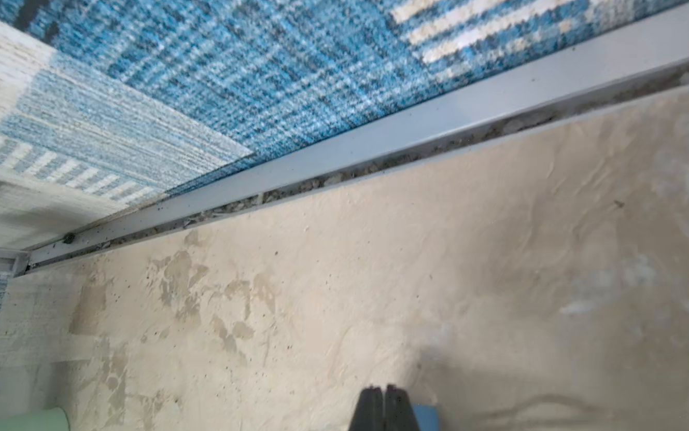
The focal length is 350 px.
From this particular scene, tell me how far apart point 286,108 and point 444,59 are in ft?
0.30

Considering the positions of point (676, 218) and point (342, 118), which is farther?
point (342, 118)

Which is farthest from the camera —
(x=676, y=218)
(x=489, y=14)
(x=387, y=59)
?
(x=387, y=59)

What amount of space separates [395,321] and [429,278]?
0.02 metres

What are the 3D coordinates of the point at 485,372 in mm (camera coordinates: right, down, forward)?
(50, 51, 118)

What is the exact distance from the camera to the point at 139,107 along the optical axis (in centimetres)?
22.1

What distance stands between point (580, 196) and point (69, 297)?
488mm

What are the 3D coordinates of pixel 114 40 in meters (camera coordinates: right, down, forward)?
(-0.103, -0.074, 0.172)

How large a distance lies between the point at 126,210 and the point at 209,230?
18.9 cm

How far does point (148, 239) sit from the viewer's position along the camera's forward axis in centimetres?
32.4

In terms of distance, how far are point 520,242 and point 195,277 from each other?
0.709ft

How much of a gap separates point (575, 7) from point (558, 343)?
4.54 inches

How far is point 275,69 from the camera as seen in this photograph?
0.18 meters

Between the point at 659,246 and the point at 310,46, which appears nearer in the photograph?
the point at 659,246

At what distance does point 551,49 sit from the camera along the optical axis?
5.56 inches

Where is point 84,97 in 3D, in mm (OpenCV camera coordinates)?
(-145, -62, 215)

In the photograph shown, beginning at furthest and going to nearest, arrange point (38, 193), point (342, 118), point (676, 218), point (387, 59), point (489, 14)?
point (38, 193) → point (342, 118) → point (387, 59) → point (489, 14) → point (676, 218)

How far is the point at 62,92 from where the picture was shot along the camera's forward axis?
21.3 cm

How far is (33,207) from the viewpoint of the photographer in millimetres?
406

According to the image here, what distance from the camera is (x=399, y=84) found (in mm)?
175

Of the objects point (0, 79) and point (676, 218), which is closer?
point (676, 218)

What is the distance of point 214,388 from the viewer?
0.22 metres

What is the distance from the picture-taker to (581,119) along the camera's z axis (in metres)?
0.11
